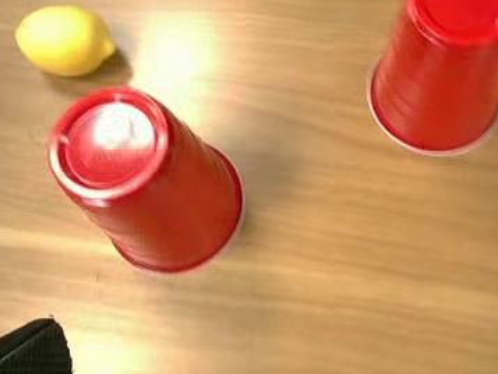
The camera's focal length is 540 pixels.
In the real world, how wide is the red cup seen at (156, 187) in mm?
67 mm.
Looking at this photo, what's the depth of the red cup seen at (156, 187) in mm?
267 mm.
